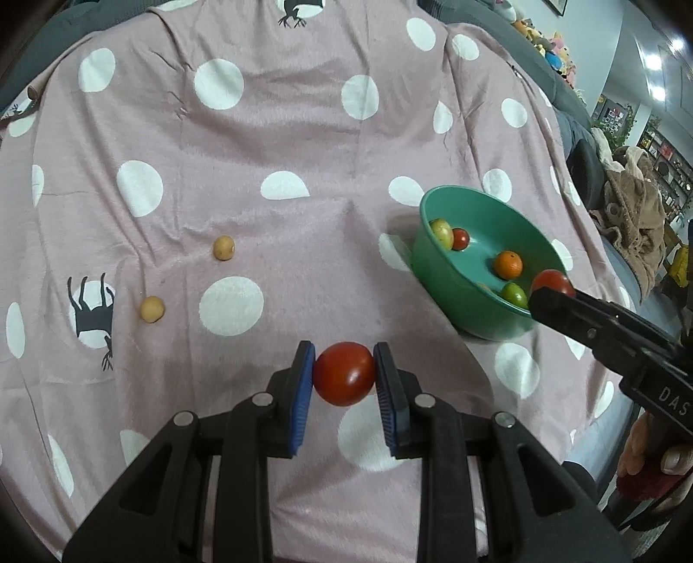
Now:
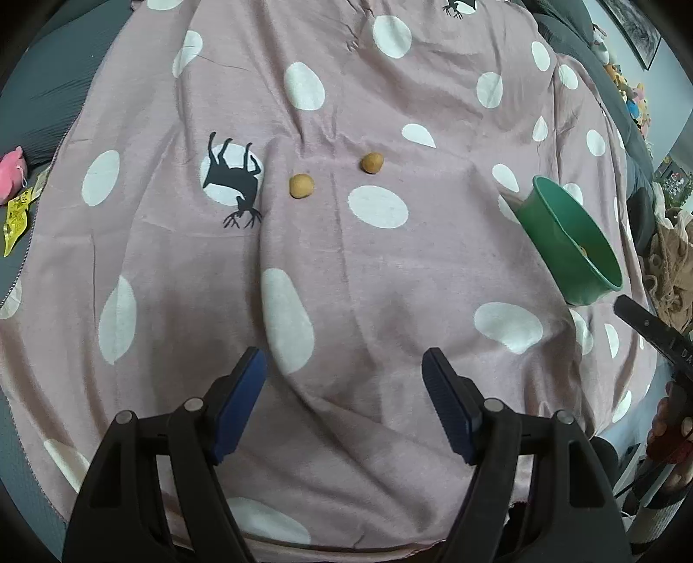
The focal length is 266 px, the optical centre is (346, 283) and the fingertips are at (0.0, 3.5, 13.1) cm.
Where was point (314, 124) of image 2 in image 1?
[155, 228]
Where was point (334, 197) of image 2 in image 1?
[185, 310]
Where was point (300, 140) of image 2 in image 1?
[149, 249]
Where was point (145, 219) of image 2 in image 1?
[48, 380]
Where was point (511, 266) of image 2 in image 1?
[400, 334]
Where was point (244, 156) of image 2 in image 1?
[101, 290]
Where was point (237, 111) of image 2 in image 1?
[84, 243]
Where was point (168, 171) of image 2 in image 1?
[52, 324]
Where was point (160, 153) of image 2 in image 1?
[43, 305]
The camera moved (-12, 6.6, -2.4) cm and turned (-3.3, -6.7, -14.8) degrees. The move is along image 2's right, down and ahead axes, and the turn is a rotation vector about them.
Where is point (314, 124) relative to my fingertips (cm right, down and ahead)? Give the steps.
In image 1: (155, 228)
Lens distortion: too large to triangulate
Depth by eye ≈ 27.5 cm
Right of the camera ≈ -3.9 cm
Down from the camera ≈ -18.9 cm
From the fingertips = (right, down, depth) - fingertips = (-3.9, -18.9, 27.5) - (0.0, 3.5, 13.1) = (-3.9, -22.4, 14.4) cm
Is that point where the fingertips would close? no
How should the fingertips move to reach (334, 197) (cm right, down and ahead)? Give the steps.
In image 1: (185, 310)
Lens distortion: too large to triangulate
Depth by eye ≈ 27.2 cm
Right of the camera ≈ -1.3 cm
Down from the camera ≈ -9.1 cm
From the fingertips = (right, down, depth) - fingertips = (-1.3, -9.1, 27.2) - (0.0, 3.5, 13.1) = (-1.3, -12.6, 14.1) cm
Is that point where the fingertips would close? no
